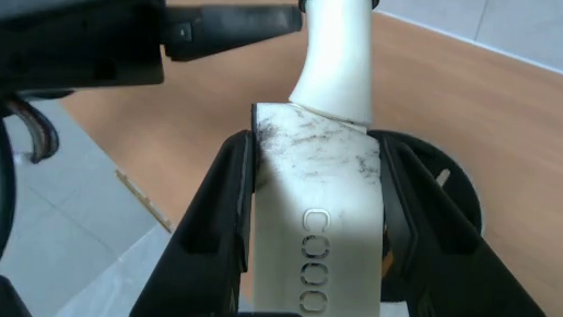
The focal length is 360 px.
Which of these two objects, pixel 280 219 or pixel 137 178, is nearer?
pixel 280 219

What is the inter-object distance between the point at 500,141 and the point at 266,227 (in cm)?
51.5

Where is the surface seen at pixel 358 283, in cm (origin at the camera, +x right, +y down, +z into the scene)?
(2.5, 4.1, 11.8)

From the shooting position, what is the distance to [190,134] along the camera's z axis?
24.23 inches

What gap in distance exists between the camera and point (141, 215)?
1373 millimetres

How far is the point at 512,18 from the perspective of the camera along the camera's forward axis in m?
0.59

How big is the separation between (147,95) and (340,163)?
2.153 feet

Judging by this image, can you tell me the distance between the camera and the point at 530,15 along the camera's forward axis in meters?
0.57

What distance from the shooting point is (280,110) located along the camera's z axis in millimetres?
125

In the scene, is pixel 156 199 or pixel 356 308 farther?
pixel 156 199

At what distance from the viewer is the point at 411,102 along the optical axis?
59.2cm

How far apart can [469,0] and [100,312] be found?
4.868 ft

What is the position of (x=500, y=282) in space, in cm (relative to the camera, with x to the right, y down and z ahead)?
(4.4, 2.5, 7.2)

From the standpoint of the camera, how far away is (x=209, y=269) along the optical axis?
7.6 centimetres

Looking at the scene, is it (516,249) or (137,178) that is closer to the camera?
(516,249)

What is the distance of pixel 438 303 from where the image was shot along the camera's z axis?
7.2 cm

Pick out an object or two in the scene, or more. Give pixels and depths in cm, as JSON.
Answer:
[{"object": "spatula", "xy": [318, 233], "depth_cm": 11.8}]

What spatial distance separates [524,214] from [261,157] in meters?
0.46
